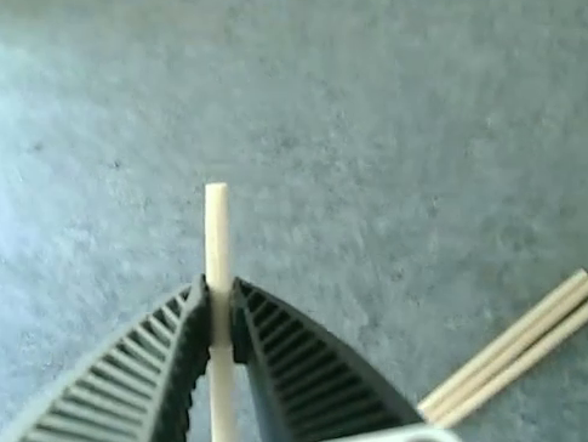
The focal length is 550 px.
camera range to the surface at (371, 126) = 351 mm
sensor-to-surface at (395, 406) distance = 88 mm
depth at the surface at (264, 336) = 111 mm
the surface at (184, 272) depth estimate = 344 mm
distance from camera to the surface at (406, 7) = 373 mm
the surface at (304, 146) camera depth = 357 mm
